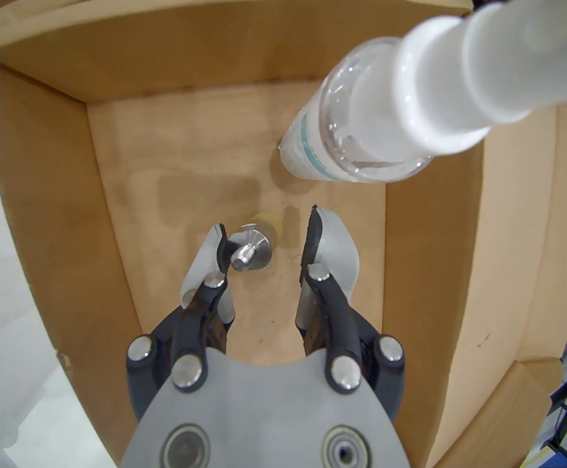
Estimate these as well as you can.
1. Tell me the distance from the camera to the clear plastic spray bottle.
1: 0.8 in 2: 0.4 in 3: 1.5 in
3
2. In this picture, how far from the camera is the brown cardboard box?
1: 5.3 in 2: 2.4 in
1
